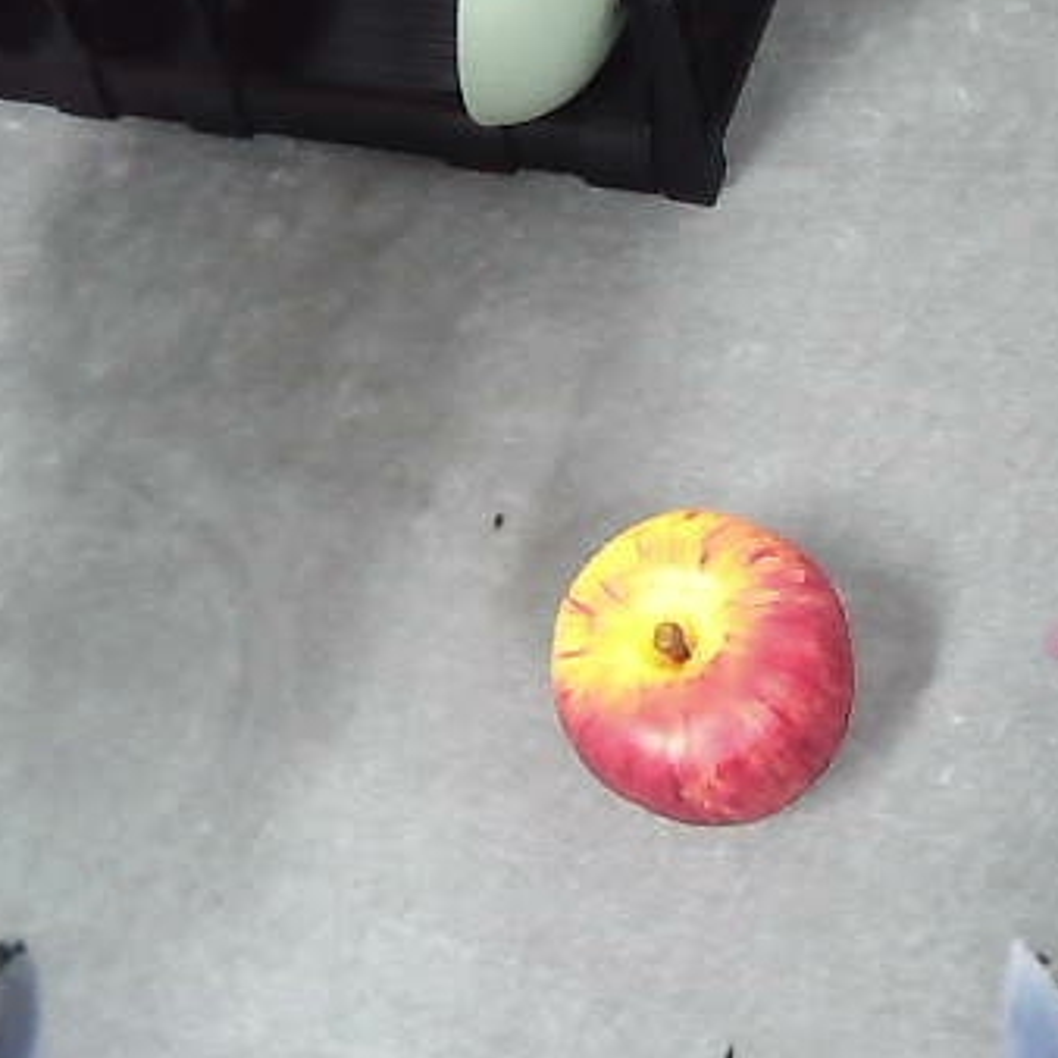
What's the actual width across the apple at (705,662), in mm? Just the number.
69
